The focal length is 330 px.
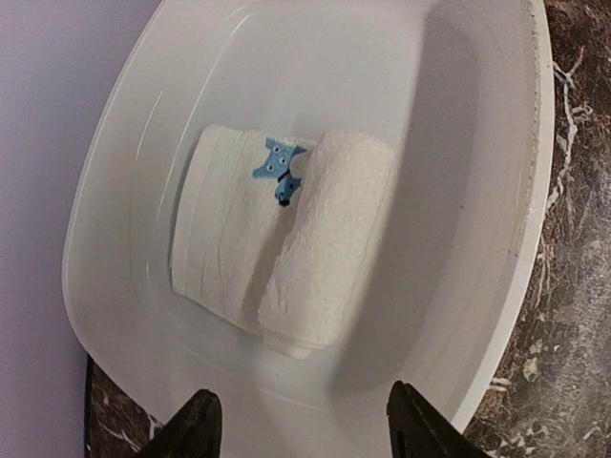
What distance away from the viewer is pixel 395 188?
0.207m

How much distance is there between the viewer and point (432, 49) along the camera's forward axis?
8.30 inches

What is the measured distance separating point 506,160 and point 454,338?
4.79 inches

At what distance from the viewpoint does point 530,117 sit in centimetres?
11.8

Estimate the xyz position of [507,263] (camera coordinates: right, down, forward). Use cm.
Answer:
(8.7, 1.4, 11.6)

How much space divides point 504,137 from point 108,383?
41.3 centimetres

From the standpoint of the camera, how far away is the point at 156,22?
0.213 metres

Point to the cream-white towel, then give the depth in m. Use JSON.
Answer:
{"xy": [285, 253], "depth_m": 0.184}

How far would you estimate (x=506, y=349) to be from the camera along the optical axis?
6.73 inches

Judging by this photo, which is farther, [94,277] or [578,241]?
[94,277]

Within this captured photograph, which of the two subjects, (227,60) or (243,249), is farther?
(227,60)

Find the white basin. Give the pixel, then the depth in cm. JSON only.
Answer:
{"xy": [535, 192], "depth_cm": 11.0}

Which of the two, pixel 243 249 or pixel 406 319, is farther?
pixel 243 249

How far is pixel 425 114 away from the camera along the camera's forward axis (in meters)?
0.206

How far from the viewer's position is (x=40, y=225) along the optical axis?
24.5cm

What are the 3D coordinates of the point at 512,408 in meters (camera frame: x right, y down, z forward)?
(0.142, 0.118, 0.162)

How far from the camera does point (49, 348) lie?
266 millimetres

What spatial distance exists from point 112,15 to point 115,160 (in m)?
0.174

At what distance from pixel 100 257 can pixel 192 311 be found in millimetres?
84
